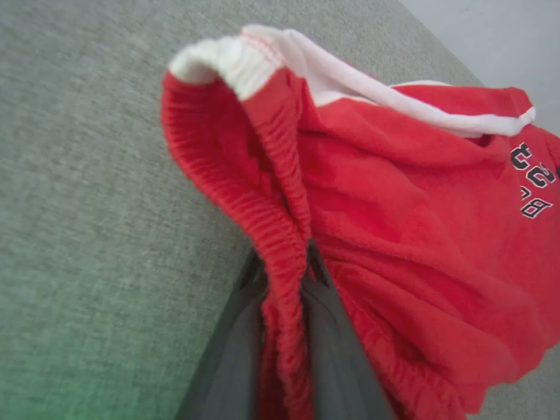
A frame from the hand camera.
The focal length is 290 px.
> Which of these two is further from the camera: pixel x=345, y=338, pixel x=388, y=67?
pixel x=388, y=67
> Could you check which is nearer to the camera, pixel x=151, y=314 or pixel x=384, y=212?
pixel x=151, y=314
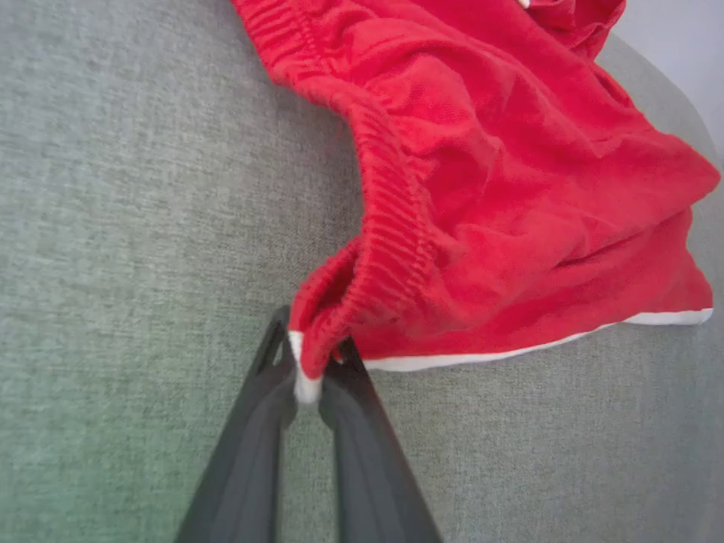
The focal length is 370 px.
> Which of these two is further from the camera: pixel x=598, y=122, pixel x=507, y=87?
pixel x=598, y=122
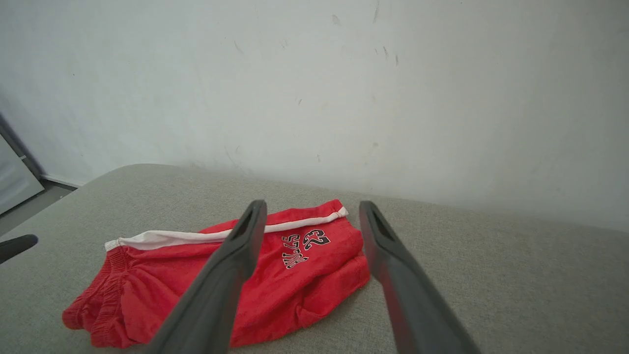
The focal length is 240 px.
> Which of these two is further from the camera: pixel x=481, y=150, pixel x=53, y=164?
pixel x=53, y=164
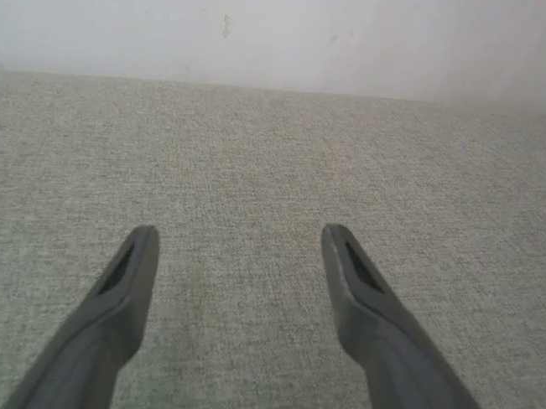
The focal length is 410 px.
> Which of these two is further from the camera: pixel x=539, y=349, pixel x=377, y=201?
pixel x=377, y=201
